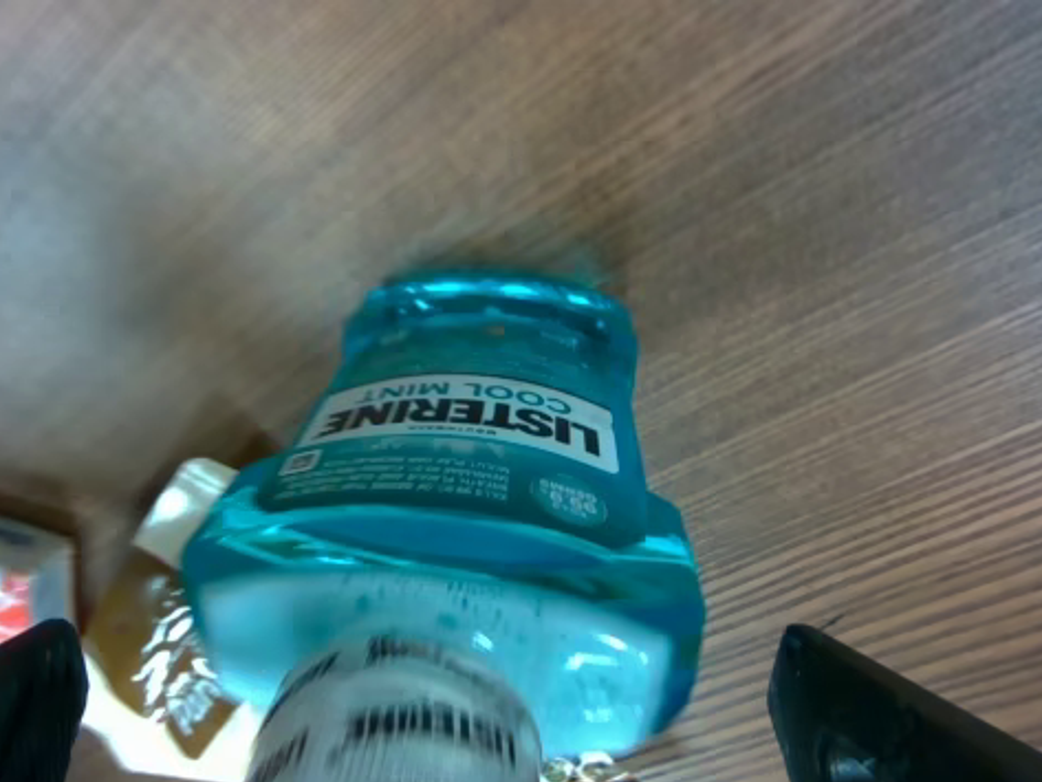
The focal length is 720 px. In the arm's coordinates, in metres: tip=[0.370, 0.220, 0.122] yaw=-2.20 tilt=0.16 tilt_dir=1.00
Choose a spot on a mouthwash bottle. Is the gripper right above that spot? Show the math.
Mouthwash bottle: at (441, 580)
Going straight down, the gripper lands at: (430, 635)
Error right in the picture ≈ 0.000 m
Error up in the picture ≈ 0.003 m
Picture right, in the arm's axes = (cos(yaw), sin(yaw)) = (cos(-2.20), sin(-2.20)) = (-0.589, -0.808)
Picture up, in the arm's axes = (-sin(yaw), cos(yaw)) = (0.808, -0.589)
Move = error right × picture right + error up × picture up = 0.000 × (-0.589, -0.808) + 0.003 × (0.808, -0.589) = (0.002, -0.002) m
Goal = tip + move = (0.370, 0.220) + (0.002, -0.002) = (0.372, 0.218) m
Length of the move = √(0.002² + (-0.002)²) = 0.003 m
Lined up (within 0.02 m)? 0.003 < 0.02, so yes
